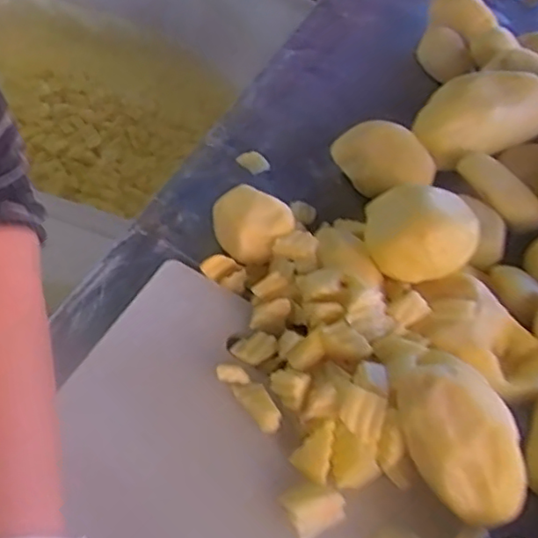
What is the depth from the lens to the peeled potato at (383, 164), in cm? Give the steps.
Edges: (332, 159), (433, 160)
Real span across the view: about 8.9 cm
Span in the image = sqrt((433 - 332)^2 + (160 - 159)^2) = 101 px
Focal length: about 610 px
Depth = focal length * real span / span in the image = 610 * 8.9 / 101 = 53.8 cm
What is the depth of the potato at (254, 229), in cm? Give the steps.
Edges: (214, 204), (271, 253)
Real span across the view: about 5.8 cm
Span in the image = sqrt((271 - 214)^2 + (253 - 204)^2) = 75 px
Depth = focal length * real span / span in the image = 610 * 5.8 / 75 = 47.2 cm
